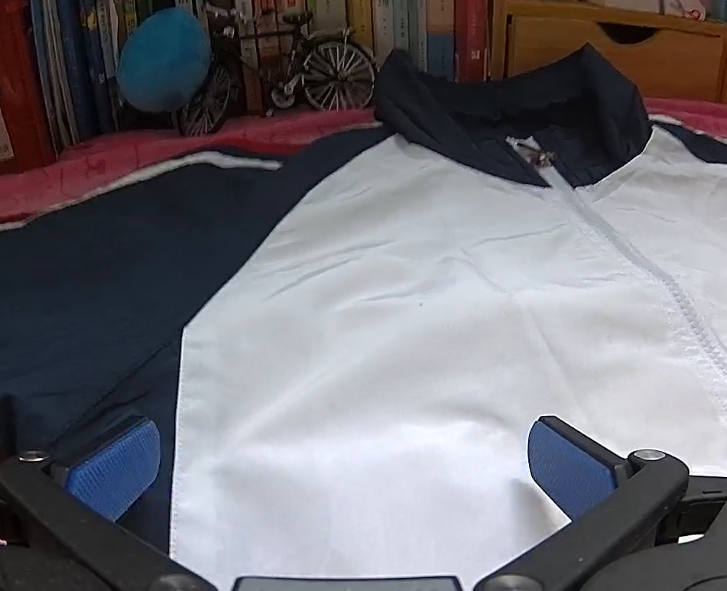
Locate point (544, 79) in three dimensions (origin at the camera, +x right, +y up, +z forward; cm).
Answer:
(13.3, 15.6, 38.1)

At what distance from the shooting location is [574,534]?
7.1 centimetres

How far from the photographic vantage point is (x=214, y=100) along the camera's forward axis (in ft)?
1.286

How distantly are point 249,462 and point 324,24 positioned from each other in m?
0.381

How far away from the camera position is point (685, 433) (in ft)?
0.535

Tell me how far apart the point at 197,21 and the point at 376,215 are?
0.216 meters

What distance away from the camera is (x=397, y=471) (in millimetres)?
156

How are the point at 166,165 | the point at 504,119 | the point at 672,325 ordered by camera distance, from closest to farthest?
the point at 672,325, the point at 166,165, the point at 504,119

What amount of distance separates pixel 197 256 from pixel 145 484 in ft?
0.452

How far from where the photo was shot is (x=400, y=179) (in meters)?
0.296

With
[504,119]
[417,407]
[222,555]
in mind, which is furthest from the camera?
[504,119]

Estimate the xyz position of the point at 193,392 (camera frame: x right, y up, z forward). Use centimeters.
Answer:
(-5.6, -3.2, 18.1)

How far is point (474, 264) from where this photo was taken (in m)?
0.238

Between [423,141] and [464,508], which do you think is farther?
[423,141]

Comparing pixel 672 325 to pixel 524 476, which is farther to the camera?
pixel 672 325

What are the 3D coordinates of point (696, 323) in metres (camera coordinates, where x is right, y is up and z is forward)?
(0.135, -0.012, 0.203)

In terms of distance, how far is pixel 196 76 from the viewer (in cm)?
37.0

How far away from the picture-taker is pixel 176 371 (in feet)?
0.616

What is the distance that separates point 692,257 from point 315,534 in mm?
218

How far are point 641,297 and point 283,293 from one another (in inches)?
5.76

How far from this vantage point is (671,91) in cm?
44.6

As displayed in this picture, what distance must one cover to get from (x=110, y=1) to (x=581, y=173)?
1.127 ft
